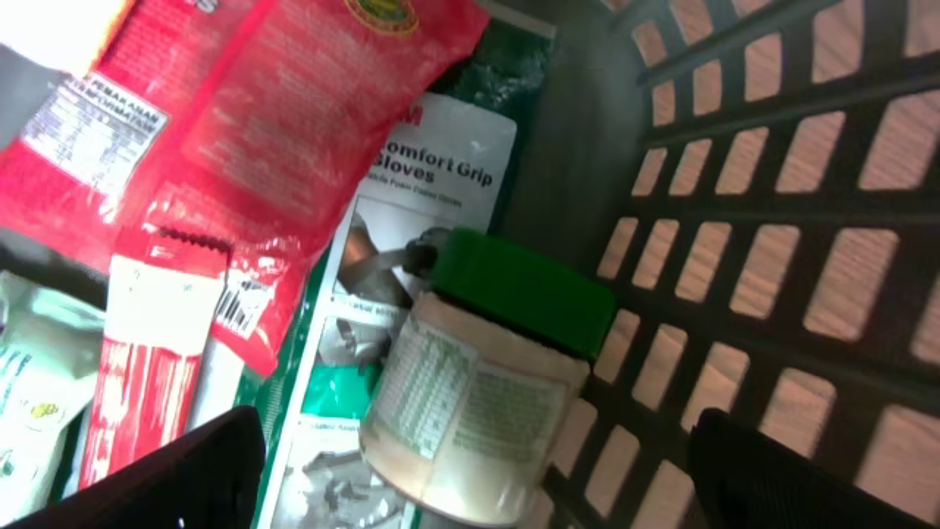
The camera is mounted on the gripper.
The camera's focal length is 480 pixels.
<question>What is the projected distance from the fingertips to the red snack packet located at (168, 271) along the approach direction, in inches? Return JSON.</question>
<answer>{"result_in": 2.4}</answer>
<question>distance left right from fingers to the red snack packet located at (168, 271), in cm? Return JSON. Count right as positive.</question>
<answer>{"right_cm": -9.4}</answer>
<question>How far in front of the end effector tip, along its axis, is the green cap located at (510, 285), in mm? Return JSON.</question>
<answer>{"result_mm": 62}</answer>
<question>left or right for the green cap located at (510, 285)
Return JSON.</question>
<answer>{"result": "right"}</answer>
